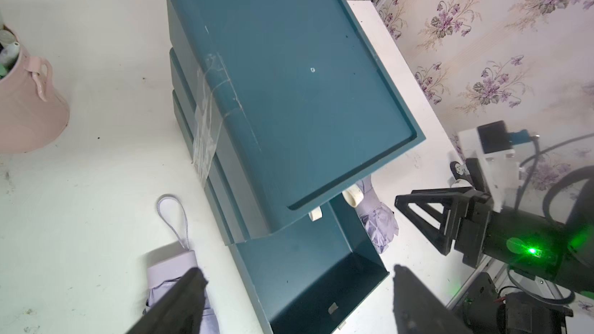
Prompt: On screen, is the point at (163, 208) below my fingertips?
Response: No.

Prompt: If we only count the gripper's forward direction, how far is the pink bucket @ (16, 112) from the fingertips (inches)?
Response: It's 6.7 in.

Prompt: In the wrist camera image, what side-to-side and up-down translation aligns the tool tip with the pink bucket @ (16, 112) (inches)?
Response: 11.5 in left and 0.1 in up.

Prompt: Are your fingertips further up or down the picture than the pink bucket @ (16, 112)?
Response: In the picture, the fingertips appear further down.

